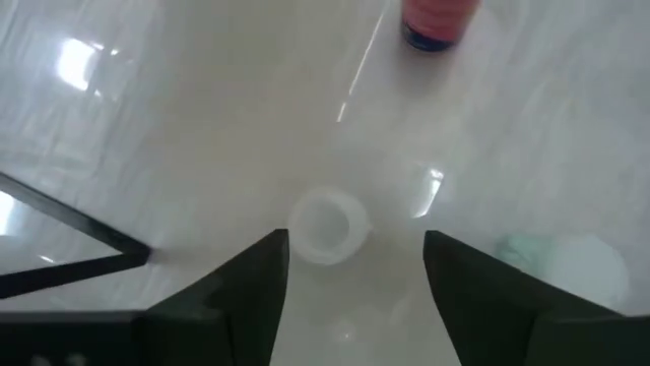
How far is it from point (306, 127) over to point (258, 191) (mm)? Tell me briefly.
Around 50 mm, point to point.
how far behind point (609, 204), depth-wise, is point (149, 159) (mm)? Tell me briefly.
About 40 mm further away.
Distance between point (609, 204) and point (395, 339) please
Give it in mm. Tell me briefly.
Approximately 139 mm.
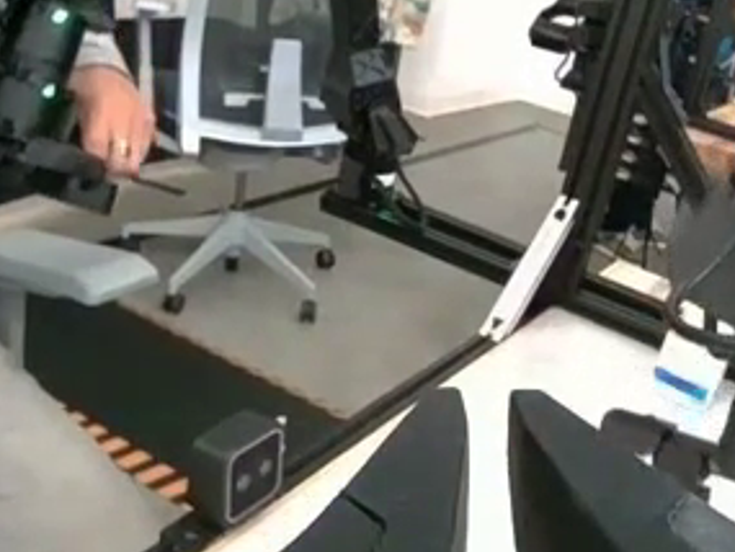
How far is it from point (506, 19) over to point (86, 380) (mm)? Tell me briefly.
Around 3207 mm, point to point.
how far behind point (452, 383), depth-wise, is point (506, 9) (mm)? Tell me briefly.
About 3843 mm further away.
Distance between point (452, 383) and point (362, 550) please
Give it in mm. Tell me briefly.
Approximately 571 mm.
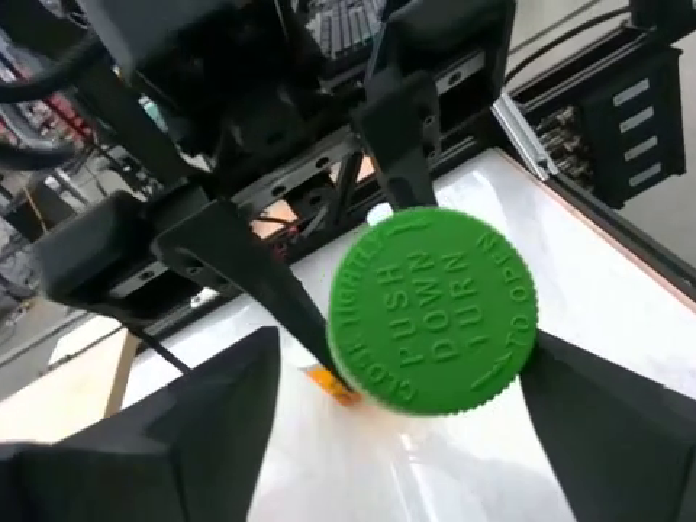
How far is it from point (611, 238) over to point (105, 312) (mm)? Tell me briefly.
Around 386 mm, point to point.
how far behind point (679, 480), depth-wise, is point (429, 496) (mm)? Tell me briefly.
About 260 mm further away.
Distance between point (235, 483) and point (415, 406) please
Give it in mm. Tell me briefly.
Approximately 36 mm.
